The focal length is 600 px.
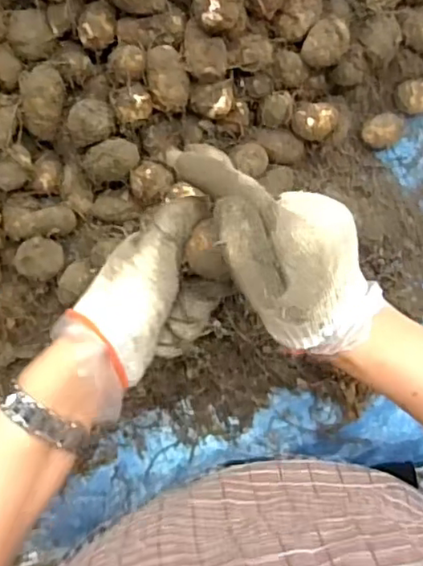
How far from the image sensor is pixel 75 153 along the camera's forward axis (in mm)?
573

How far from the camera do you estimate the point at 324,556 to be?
28.9 cm

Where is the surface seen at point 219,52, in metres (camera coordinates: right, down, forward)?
(0.007, -0.199, 0.510)

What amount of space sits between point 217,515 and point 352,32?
434 mm

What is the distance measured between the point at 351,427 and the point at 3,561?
32.4cm

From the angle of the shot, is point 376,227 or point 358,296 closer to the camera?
point 358,296

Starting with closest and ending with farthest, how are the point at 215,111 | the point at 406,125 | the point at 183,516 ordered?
the point at 183,516
the point at 215,111
the point at 406,125

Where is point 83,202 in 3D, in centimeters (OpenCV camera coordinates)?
(-12.4, -7.8, 57.7)

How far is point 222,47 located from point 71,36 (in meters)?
0.14

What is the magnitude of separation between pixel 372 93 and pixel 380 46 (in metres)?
0.06

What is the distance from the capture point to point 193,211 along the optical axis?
14.55 inches

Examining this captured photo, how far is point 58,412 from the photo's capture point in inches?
13.63

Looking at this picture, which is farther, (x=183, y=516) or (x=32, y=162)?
(x=32, y=162)

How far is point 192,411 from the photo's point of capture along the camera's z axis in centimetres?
56.6

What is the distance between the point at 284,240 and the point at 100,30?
0.30m

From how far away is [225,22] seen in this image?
48.6 cm

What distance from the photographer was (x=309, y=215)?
35.7cm

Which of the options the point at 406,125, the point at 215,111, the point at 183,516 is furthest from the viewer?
the point at 406,125

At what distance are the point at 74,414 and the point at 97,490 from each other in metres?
0.23

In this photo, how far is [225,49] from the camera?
1.700ft

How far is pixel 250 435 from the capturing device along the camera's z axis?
56.4cm

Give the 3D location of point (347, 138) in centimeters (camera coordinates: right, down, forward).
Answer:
(14.0, -14.8, 60.9)
